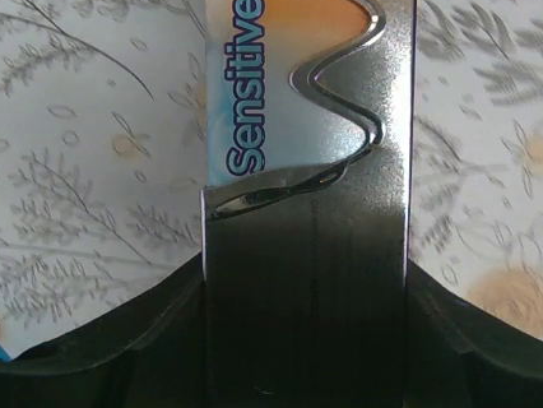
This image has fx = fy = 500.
<question>Give me the depth of the surface at 77,102.
Options: 15 cm | 21 cm | 31 cm</question>
<answer>21 cm</answer>
<question>Along the viewing direction, how far away is the surface at 265,40?
Options: 11 cm | 5 cm | 7 cm | 4 cm</question>
<answer>11 cm</answer>
<question>From the viewpoint of this shot, is the surface at 528,181 under 30 cm away?
Options: No | Yes</question>
<answer>Yes</answer>
<question>How far is the surface at 507,186 from where the picture was taken?
Options: 11 cm | 20 cm</question>
<answer>20 cm</answer>
<question>the surface at 493,149 or the surface at 224,319 nearer to camera
Options: the surface at 493,149 | the surface at 224,319</question>
<answer>the surface at 224,319</answer>
<question>What's the range from the camera to the surface at 73,241?
Options: 5 cm | 3 cm | 22 cm | 11 cm</question>
<answer>22 cm</answer>
<question>how far the surface at 77,102 from the surface at 507,186
Options: 36 cm | 18 cm</question>
<answer>18 cm</answer>
